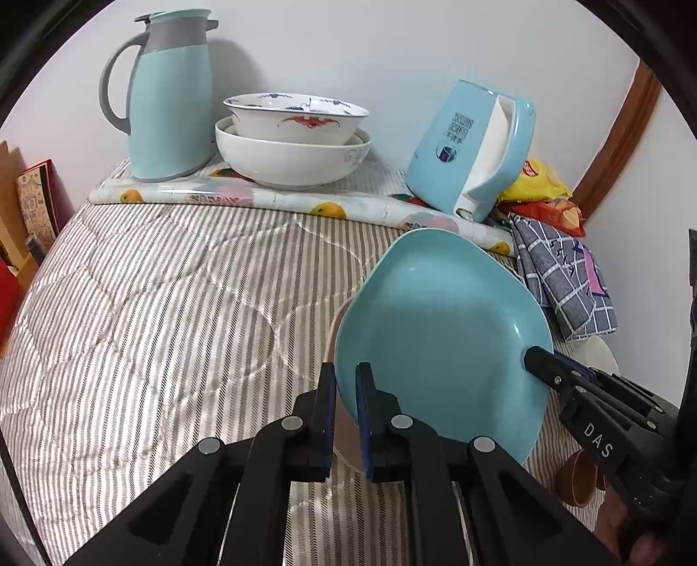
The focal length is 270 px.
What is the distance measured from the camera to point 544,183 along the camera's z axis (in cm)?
34.1

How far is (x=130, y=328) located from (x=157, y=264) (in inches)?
2.69

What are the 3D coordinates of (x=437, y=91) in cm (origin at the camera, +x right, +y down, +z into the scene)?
(15.1, -34.3, 31.4)

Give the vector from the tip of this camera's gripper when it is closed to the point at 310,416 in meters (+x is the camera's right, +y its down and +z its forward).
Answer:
(-0.011, 0.004, -0.046)

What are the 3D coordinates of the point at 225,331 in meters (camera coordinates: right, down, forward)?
(-0.091, 0.022, 0.191)

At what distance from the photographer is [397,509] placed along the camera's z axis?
0.468 feet

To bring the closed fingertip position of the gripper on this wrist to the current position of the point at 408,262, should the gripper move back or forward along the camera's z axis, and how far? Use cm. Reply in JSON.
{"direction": "forward", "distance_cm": 3.5}

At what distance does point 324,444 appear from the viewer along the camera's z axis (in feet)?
0.236

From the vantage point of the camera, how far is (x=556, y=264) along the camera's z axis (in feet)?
0.878

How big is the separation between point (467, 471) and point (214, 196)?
12.02 inches

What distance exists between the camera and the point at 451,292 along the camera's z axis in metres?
0.172

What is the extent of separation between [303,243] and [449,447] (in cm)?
22.9

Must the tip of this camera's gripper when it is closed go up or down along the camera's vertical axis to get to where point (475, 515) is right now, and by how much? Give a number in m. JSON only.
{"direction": "down", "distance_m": 0.021}

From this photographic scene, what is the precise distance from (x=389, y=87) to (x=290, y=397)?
438 mm

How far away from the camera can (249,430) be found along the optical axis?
0.156 meters

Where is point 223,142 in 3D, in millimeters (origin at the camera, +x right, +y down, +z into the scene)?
(-126, -168, 223)

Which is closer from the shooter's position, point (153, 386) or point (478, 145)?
point (153, 386)

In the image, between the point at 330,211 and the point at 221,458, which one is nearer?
the point at 221,458

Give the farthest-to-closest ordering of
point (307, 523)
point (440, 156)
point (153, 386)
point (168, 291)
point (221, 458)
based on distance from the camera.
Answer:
1. point (440, 156)
2. point (168, 291)
3. point (153, 386)
4. point (307, 523)
5. point (221, 458)

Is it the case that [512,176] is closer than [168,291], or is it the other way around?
[168,291]

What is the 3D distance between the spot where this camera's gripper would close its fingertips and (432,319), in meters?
0.071

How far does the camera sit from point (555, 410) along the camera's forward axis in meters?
0.215

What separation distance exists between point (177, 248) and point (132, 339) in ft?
0.331

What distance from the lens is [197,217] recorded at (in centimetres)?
24.8

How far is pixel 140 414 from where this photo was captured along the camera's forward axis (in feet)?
0.448

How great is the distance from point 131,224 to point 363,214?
269mm

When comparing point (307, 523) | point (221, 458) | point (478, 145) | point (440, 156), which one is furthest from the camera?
point (440, 156)
